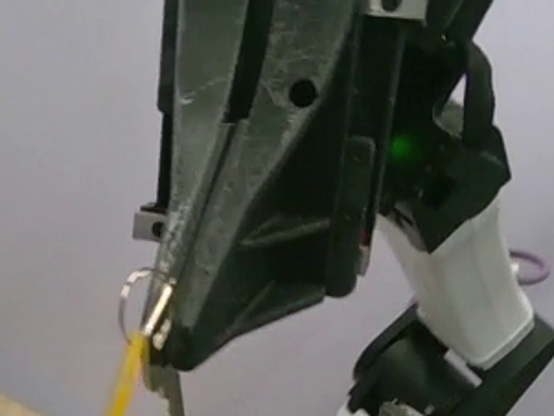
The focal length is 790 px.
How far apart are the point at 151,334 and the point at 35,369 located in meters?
0.824

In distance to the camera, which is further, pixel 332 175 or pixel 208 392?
pixel 208 392

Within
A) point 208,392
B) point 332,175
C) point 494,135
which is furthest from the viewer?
point 208,392

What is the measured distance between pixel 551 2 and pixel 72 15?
1.514 feet

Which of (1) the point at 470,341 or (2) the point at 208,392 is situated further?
(2) the point at 208,392

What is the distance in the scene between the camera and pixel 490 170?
0.376 metres

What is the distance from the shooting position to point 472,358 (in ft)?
1.763

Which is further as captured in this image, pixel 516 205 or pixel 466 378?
pixel 516 205

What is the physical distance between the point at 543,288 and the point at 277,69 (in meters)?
0.655

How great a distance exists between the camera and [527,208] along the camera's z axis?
2.583 feet

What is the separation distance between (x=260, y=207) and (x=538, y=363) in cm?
39.1

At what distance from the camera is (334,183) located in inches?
9.32

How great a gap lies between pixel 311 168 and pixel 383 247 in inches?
24.28

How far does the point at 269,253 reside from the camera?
0.738 ft

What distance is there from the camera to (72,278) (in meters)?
0.901

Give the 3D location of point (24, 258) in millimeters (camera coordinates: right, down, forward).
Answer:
(-296, 60, 905)

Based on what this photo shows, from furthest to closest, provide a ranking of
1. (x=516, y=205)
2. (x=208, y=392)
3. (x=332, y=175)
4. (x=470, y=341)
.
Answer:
1. (x=208, y=392)
2. (x=516, y=205)
3. (x=470, y=341)
4. (x=332, y=175)

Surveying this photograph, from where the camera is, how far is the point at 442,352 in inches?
21.99

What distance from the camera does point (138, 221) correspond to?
0.917ft

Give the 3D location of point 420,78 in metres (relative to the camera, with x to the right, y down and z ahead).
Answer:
(0.060, -0.054, 0.350)

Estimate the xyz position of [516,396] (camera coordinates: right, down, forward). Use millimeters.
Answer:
(164, 131, 548)

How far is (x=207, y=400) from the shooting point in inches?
36.18

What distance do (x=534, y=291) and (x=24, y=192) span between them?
0.558 metres
